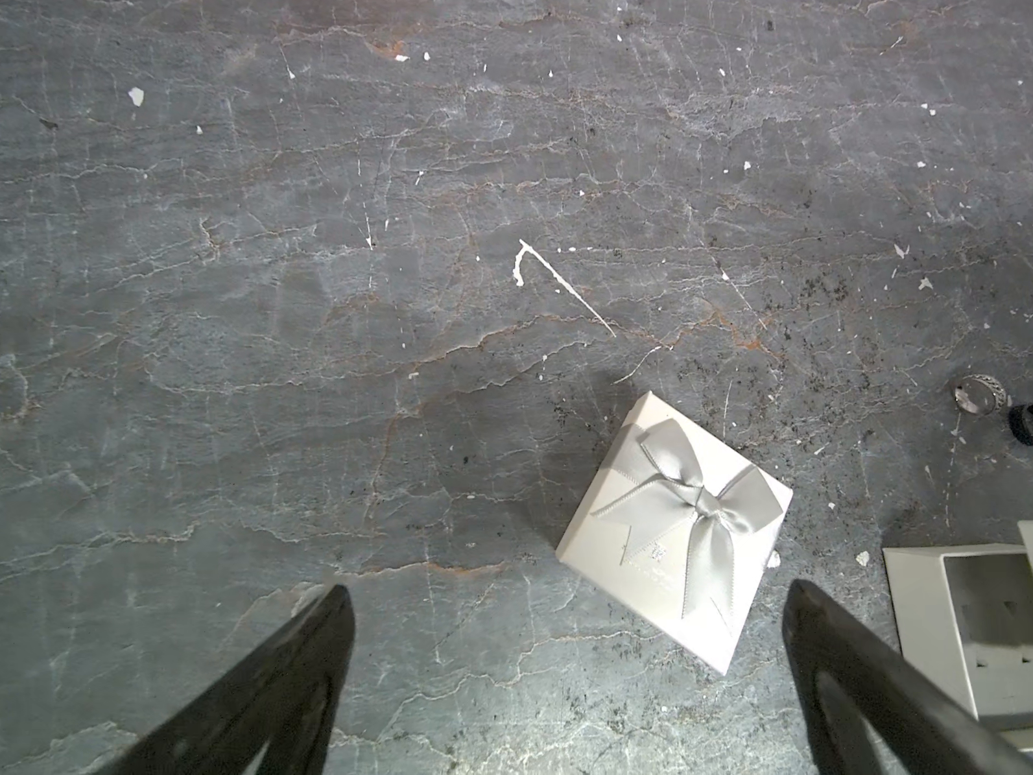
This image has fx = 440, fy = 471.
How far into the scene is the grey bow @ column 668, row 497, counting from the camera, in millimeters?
I'd say 174 mm.
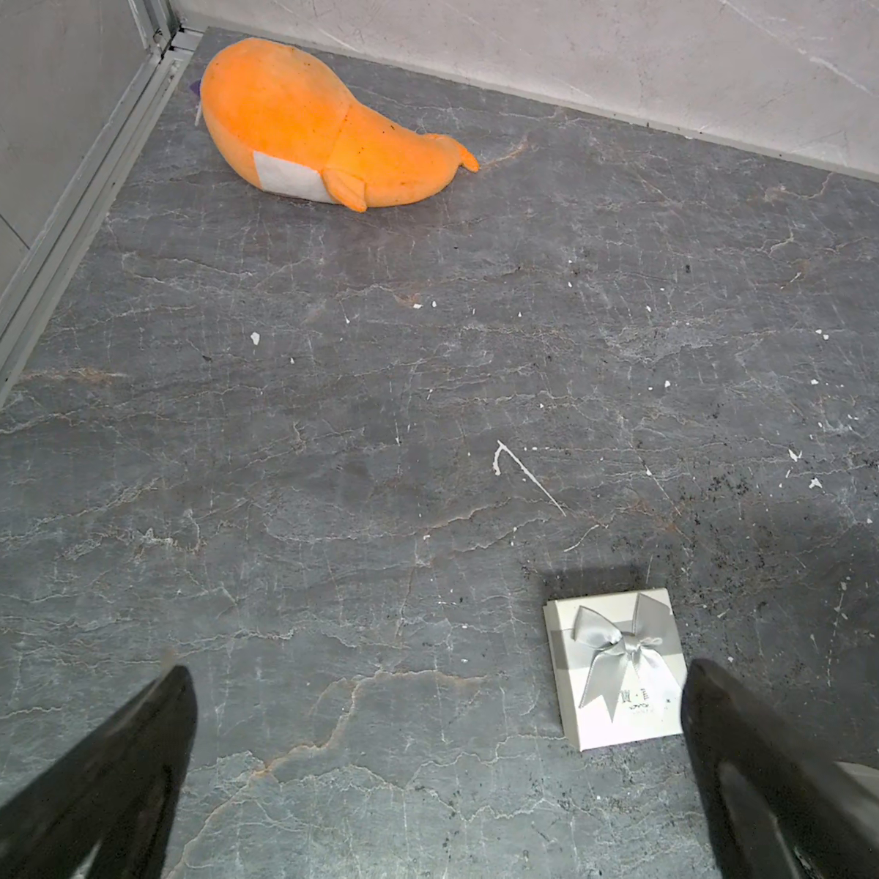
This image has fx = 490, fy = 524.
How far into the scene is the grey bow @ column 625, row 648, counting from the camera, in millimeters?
I'd say 290 mm.
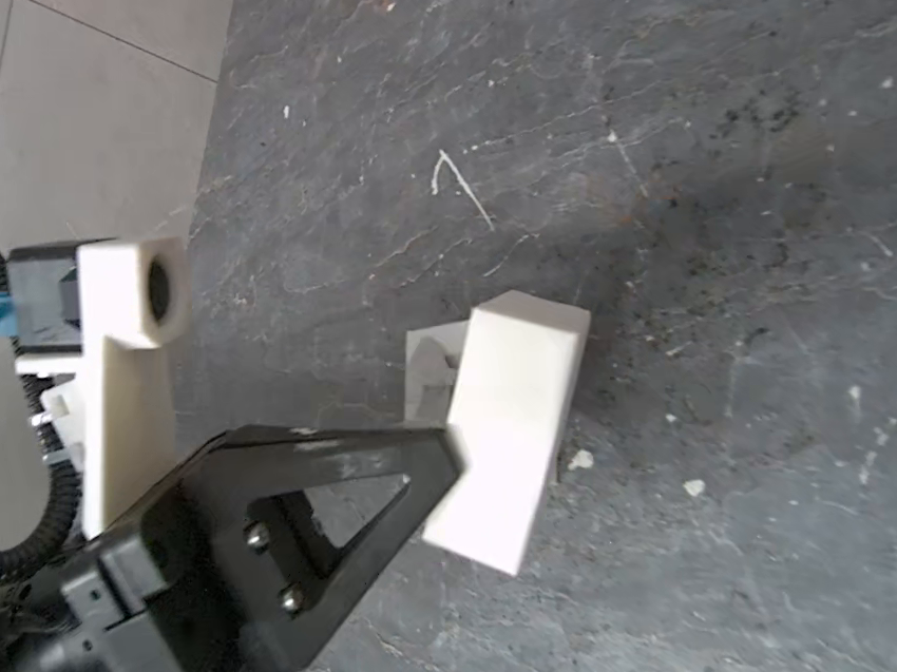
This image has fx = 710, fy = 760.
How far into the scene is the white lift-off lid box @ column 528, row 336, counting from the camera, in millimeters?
I'd say 203 mm.
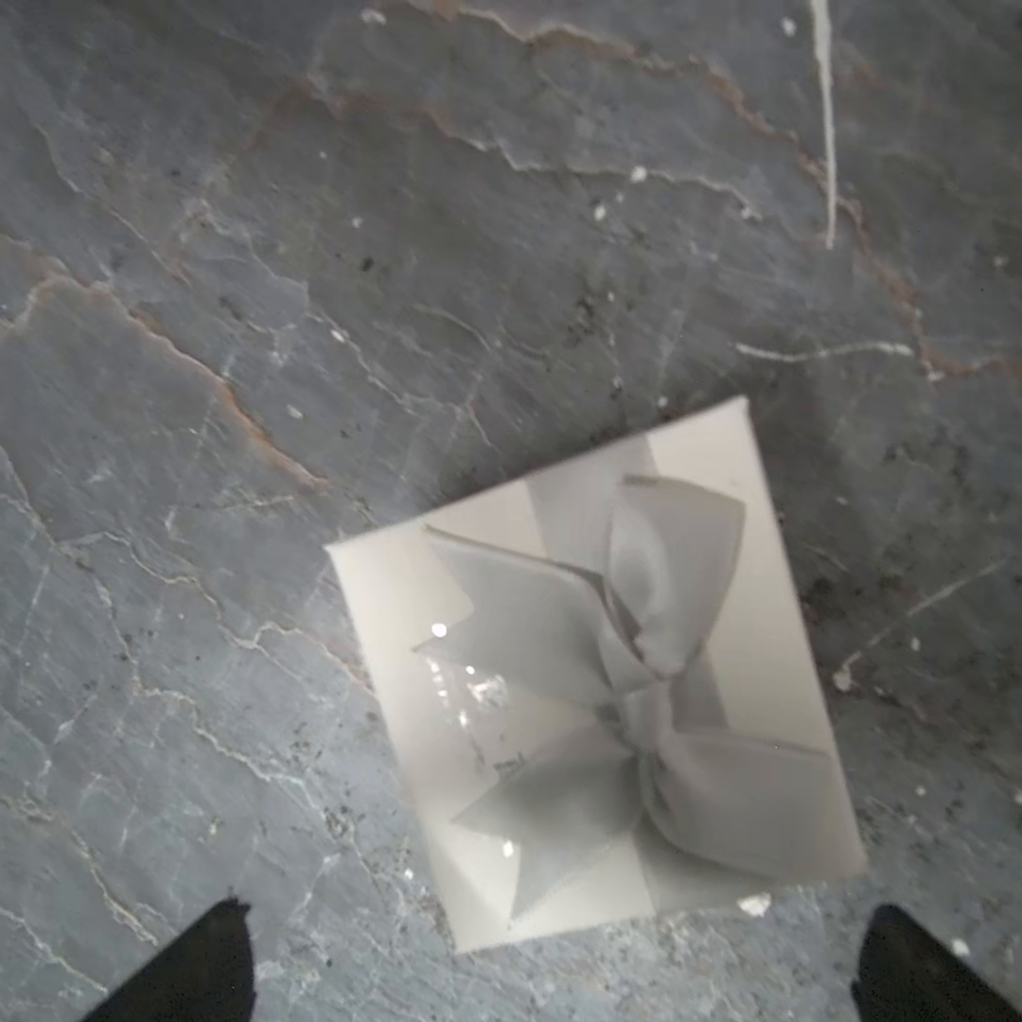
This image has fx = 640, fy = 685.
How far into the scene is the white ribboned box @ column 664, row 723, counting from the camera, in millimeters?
I'd say 99 mm.
